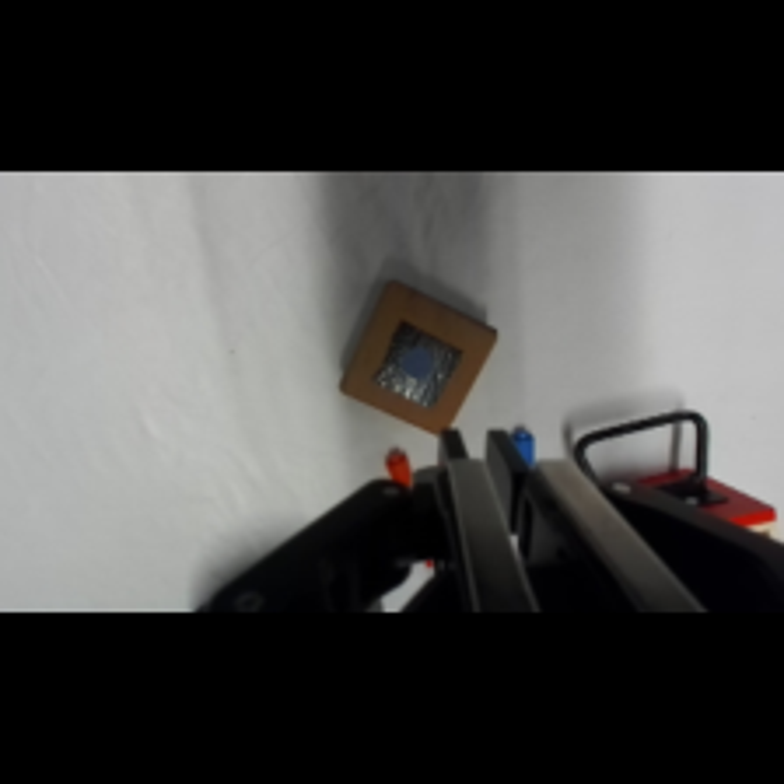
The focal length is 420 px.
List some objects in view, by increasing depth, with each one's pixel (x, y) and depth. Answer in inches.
- brown square wooden block: [418, 362], 12.4 in
- red block with black handle: [701, 491], 13.0 in

